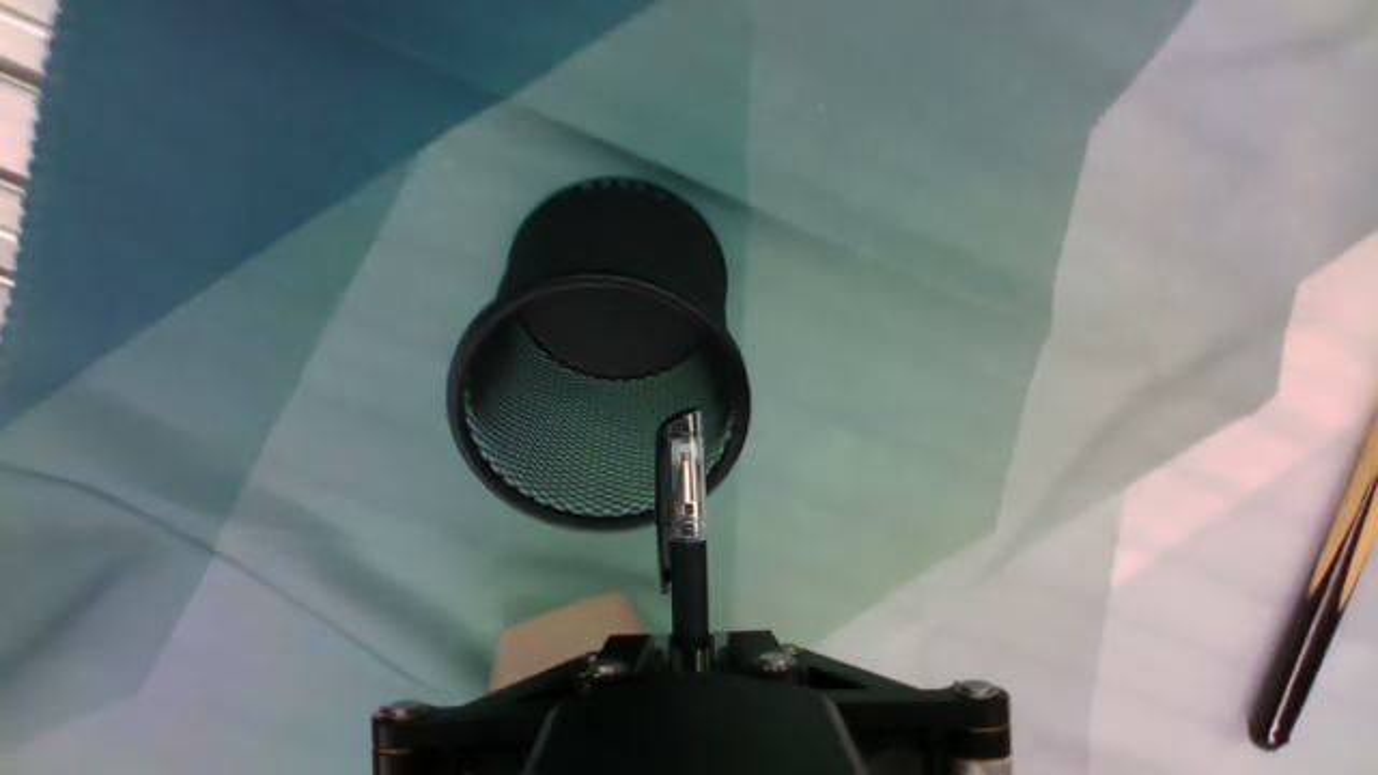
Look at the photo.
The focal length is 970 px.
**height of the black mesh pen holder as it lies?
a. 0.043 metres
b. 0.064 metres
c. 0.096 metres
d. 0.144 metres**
c

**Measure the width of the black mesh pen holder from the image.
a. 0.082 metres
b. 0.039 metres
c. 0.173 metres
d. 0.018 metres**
a

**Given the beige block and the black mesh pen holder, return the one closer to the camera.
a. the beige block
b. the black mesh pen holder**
b

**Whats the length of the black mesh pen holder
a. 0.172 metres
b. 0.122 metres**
b

